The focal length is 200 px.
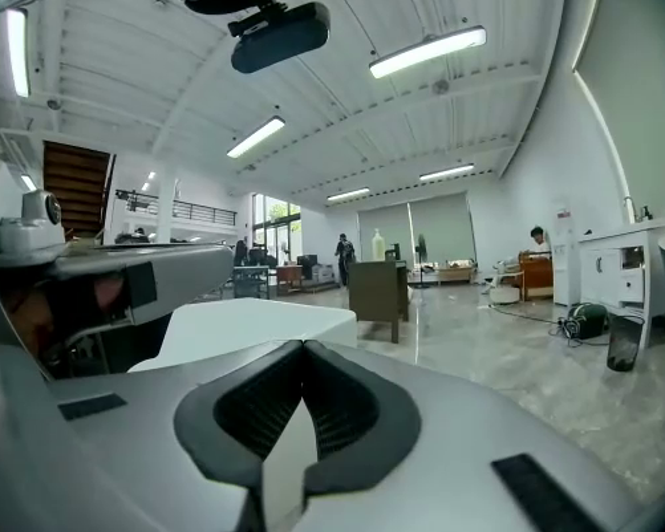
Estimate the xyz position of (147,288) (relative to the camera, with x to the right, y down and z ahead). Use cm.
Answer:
(-8.5, 1.3, 7.1)

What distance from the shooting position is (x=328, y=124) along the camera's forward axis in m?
2.624

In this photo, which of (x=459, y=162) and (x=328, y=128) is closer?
(x=328, y=128)

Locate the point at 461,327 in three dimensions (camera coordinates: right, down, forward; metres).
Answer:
(1.375, 0.664, 1.992)

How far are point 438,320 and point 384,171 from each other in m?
3.322

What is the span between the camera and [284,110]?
2222 mm

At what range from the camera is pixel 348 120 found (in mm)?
2503

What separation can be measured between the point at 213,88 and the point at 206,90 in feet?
0.324

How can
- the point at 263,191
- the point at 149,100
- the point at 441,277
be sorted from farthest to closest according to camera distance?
1. the point at 441,277
2. the point at 263,191
3. the point at 149,100

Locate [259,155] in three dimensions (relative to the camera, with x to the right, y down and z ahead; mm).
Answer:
(-1349, -2082, 3299)

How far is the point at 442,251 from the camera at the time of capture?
5.018 m

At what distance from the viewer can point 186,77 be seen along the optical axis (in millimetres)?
1315

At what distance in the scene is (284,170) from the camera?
156.31 inches

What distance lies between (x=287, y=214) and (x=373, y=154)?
2.527 meters

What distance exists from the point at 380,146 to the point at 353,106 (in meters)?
1.235

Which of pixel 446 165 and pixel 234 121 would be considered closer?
pixel 234 121

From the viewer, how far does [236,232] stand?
5077 millimetres

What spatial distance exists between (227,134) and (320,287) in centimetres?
395.1

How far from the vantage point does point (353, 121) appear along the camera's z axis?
8.115 feet

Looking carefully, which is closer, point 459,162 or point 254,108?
point 254,108

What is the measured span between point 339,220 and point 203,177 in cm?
345.8

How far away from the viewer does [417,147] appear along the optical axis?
135.26 inches

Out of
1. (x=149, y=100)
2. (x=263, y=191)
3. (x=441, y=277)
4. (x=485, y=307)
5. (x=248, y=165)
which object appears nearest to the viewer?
(x=149, y=100)
